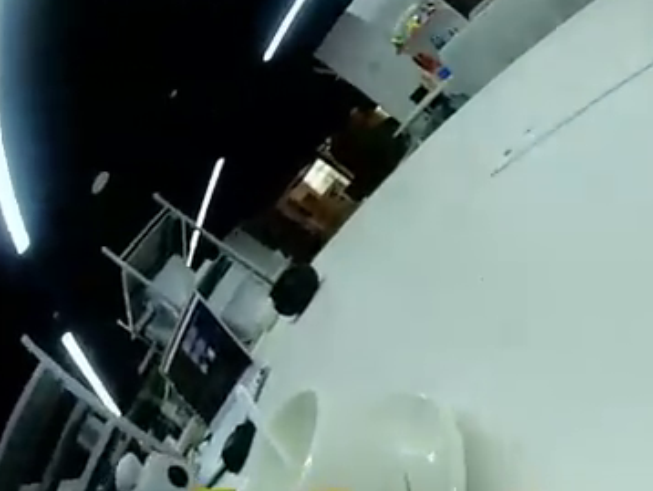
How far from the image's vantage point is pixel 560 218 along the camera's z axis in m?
0.206

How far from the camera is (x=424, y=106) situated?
3306 millimetres

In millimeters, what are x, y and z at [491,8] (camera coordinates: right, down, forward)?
(366, -640, 798)

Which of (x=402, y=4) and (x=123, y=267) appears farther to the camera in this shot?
(x=402, y=4)

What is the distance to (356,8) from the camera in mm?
3594

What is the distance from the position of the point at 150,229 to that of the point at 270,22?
240.6cm

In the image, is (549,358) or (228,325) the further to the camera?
(228,325)

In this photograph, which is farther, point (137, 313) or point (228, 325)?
point (137, 313)

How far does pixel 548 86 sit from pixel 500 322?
381 millimetres

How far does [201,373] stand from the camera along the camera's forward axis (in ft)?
2.953

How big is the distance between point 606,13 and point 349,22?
205.49 inches

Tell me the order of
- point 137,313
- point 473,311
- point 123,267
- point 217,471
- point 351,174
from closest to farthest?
point 473,311 < point 217,471 < point 123,267 < point 137,313 < point 351,174

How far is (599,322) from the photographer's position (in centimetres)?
12.8

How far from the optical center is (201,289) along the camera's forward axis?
266.8 cm

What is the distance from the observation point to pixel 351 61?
17.119 ft

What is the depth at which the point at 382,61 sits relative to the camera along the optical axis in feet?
16.447

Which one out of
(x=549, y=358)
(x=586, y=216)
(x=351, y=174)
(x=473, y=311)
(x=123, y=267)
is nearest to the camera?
(x=549, y=358)

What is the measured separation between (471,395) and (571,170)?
0.575 feet

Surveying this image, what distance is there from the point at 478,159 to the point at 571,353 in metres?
0.363

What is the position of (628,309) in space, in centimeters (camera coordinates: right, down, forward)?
(11.9, 2.1, 11.7)

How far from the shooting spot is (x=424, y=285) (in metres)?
0.333

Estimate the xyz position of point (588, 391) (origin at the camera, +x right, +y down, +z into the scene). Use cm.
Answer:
(9.6, 5.2, 11.1)

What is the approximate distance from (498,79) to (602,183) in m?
0.694
